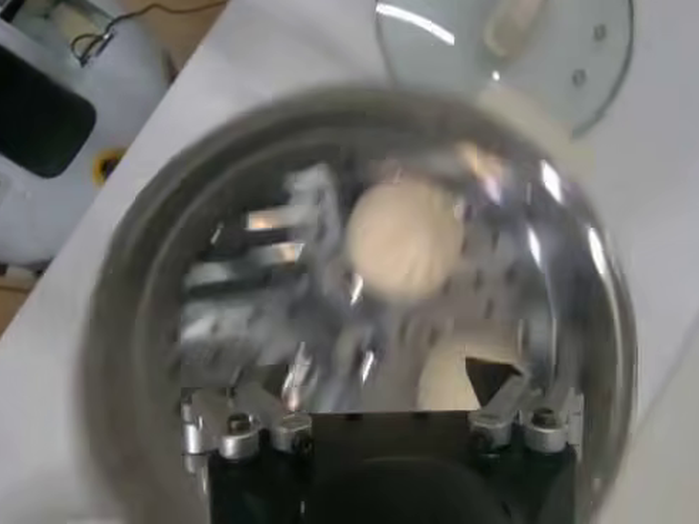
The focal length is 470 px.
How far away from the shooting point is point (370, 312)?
30.3 centimetres

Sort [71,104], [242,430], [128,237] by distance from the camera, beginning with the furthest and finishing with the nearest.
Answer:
[71,104] → [128,237] → [242,430]

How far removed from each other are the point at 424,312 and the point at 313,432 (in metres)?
0.164

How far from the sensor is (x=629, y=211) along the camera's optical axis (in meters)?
0.489

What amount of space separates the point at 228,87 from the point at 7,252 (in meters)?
0.720

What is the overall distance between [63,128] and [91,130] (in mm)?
48

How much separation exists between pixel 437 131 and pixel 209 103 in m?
0.265

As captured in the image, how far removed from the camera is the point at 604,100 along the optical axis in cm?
49.2

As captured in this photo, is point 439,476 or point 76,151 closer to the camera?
point 439,476

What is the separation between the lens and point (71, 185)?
91.1 cm

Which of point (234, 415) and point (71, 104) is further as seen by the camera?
point (71, 104)

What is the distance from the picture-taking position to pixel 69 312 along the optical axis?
432 mm

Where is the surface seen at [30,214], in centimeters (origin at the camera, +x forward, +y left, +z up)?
(90.9, 60.1, 9.0)

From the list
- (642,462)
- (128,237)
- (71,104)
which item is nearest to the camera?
(128,237)

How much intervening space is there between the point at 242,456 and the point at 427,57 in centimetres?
42.5

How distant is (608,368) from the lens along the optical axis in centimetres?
26.0

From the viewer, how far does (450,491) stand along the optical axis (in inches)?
4.54

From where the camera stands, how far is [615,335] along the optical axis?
9.94 inches

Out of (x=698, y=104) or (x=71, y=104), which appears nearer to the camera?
(x=698, y=104)

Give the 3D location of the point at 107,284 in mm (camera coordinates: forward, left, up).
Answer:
(239, 120, -11)

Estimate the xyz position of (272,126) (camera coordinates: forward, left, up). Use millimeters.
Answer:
(259, 42, 74)

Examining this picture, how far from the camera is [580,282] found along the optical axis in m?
0.265

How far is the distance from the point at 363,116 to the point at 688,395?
0.479m
